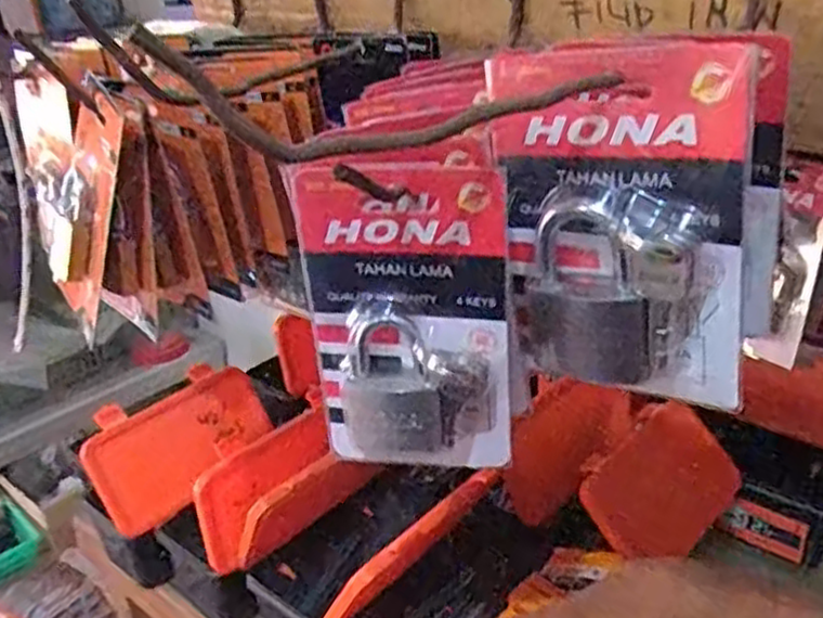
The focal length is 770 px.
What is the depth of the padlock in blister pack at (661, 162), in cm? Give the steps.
Edge pixels: (641, 47), (644, 393)
True size: about 11.1 cm
Size in the image = sqrt((644 - 641)^2 + (393 - 47)^2) = 346 px
Distance = focal length * true size / size in the image = 770 * 11.1 / 346 = 24.7 cm
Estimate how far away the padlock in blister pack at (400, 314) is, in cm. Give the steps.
Edge pixels: (400, 162), (400, 463)
True size: about 9.9 cm
Size in the image = 463 - 162 = 301 px
Distance = focal length * true size / size in the image = 770 * 9.9 / 301 = 25.3 cm
